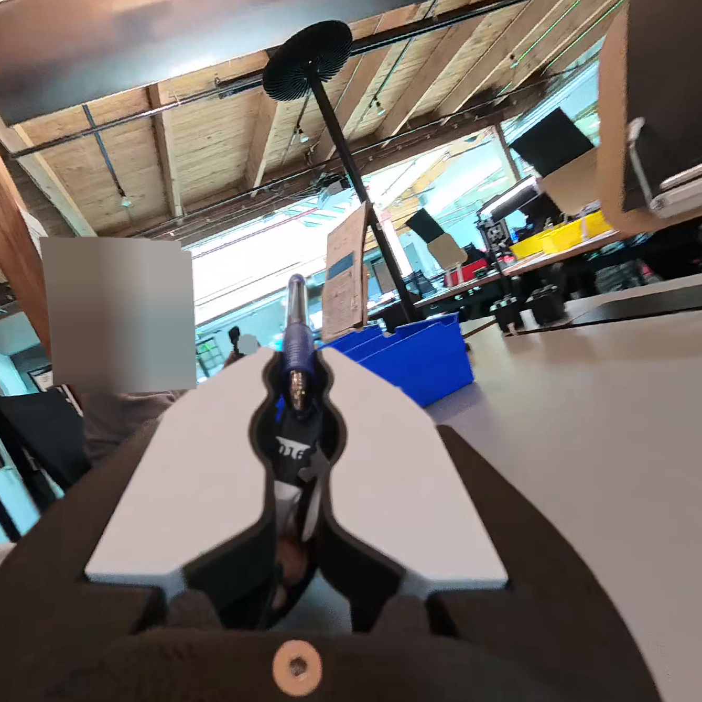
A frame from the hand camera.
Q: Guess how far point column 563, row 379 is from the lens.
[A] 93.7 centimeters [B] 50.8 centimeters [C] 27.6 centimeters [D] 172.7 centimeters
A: [B] 50.8 centimeters
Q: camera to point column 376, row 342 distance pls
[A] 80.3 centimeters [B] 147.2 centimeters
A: [A] 80.3 centimeters
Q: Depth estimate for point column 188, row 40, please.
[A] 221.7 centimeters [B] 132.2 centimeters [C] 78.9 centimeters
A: [A] 221.7 centimeters
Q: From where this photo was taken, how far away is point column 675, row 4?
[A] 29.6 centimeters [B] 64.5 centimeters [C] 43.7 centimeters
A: [C] 43.7 centimeters
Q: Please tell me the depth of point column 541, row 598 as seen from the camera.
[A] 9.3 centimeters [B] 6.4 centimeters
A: [B] 6.4 centimeters
